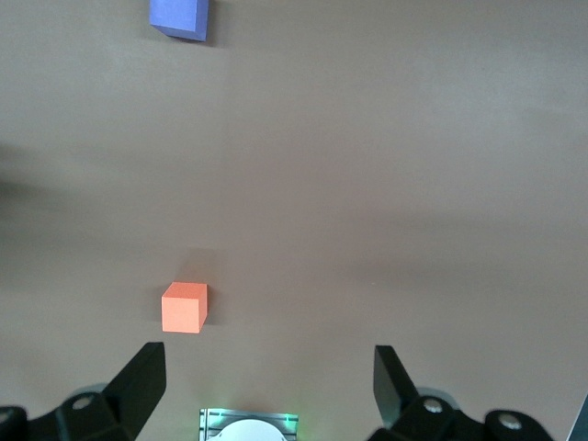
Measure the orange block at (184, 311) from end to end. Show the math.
True span ≈ 8.5 cm
Endpoints: (184, 282), (184, 333)
Span in the image = 333 - 282 = 51 px
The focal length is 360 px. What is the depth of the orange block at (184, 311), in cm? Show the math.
Depth = focal length × true span / span in the image = 360 × 8.5 / 51 = 60.0 cm
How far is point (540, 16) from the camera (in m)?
0.52
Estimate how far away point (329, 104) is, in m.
0.55
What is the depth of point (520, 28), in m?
0.52
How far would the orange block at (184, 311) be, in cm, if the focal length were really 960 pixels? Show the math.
Depth = focal length × true span / span in the image = 960 × 8.5 / 51 = 160.0 cm
